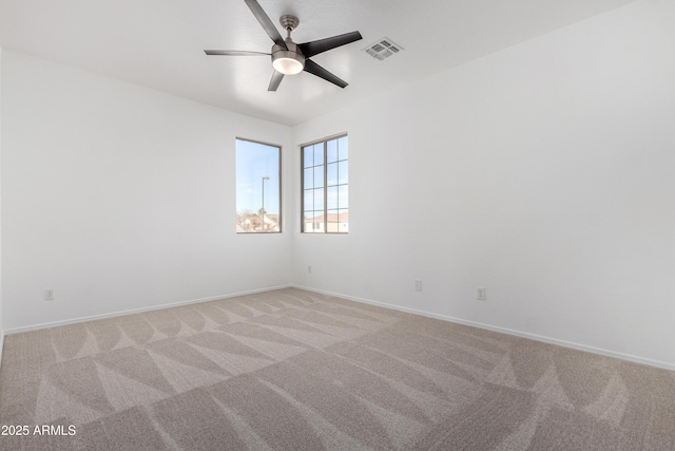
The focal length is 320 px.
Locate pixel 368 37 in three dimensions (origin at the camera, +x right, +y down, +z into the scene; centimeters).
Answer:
(30, -181, 307)

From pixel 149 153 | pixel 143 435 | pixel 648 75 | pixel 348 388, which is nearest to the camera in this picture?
pixel 143 435

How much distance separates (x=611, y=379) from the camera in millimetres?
2301

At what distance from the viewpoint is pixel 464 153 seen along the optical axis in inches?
143

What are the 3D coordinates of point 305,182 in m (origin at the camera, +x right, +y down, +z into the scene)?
(-0.59, -0.79, 5.81)

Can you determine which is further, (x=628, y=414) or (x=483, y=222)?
(x=483, y=222)

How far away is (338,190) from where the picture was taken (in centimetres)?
522

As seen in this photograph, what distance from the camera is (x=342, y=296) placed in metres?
4.98

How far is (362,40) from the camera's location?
122 inches

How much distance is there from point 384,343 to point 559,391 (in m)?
1.36

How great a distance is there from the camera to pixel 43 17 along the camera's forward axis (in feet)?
9.15

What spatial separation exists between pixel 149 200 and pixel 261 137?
207 cm

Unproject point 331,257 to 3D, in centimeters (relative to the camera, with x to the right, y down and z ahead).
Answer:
(-9, 51, 518)

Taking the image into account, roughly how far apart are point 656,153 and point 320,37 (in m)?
3.01

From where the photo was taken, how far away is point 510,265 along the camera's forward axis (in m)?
3.29

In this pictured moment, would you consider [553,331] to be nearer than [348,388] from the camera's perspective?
No

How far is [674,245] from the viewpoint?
97.7 inches

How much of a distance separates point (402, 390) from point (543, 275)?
6.29ft

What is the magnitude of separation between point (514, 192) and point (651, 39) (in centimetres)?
153

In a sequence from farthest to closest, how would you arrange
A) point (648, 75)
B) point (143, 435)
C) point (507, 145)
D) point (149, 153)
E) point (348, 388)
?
point (149, 153) → point (507, 145) → point (648, 75) → point (348, 388) → point (143, 435)

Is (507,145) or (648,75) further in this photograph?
(507,145)

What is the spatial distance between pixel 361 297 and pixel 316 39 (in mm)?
3337

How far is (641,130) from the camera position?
2.61 metres
